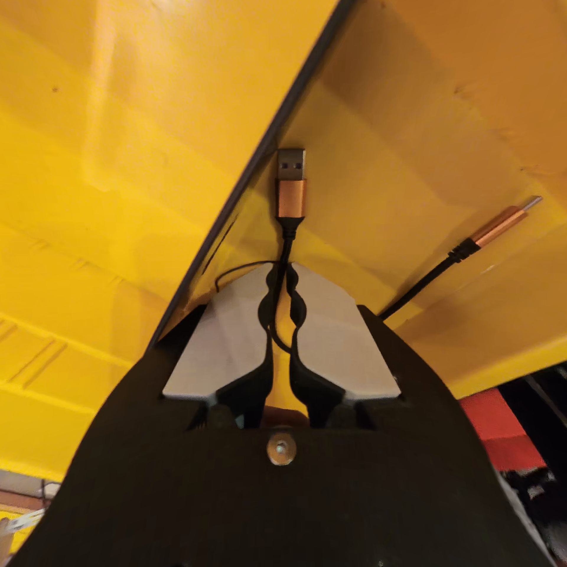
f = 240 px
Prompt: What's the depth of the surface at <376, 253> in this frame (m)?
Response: That's 0.14 m.

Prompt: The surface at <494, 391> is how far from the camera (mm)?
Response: It's 1376 mm away.

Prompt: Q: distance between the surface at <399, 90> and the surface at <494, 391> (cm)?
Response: Roughly 188 cm in a straight line.

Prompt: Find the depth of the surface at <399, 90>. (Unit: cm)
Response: Approximately 9 cm.

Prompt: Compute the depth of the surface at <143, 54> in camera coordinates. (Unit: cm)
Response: Roughly 9 cm from the viewpoint.

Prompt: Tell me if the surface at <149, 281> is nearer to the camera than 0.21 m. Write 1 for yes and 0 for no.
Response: 1

